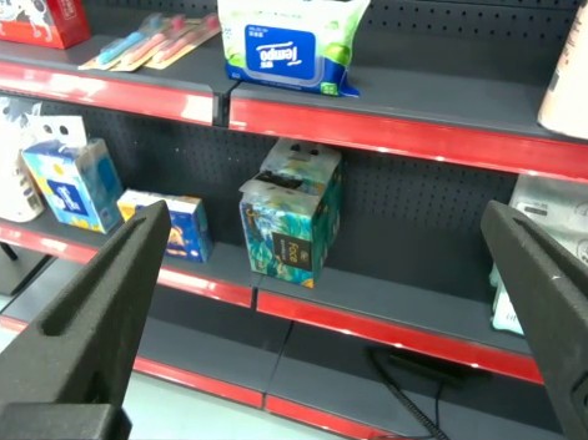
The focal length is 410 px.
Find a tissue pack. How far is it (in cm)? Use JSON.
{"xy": [75, 175], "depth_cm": 74.7}
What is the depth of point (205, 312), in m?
1.082
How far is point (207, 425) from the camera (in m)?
0.949
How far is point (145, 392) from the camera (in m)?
1.003
